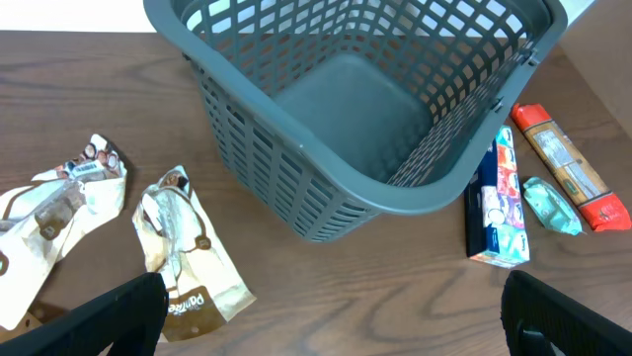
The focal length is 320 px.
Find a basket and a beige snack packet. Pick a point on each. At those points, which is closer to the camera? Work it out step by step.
Basket: pixel (360, 89), depth ~ 60.3 cm
Beige snack packet: pixel (185, 252), depth ~ 41.3 cm
Comparison: 41.3 < 60.3
Closer to the camera: beige snack packet
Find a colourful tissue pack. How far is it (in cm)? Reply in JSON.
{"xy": [495, 218], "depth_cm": 50.2}
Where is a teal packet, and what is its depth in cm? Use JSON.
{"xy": [558, 218], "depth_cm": 55.9}
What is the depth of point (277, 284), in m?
0.437
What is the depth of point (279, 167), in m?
0.309
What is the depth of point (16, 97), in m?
0.473
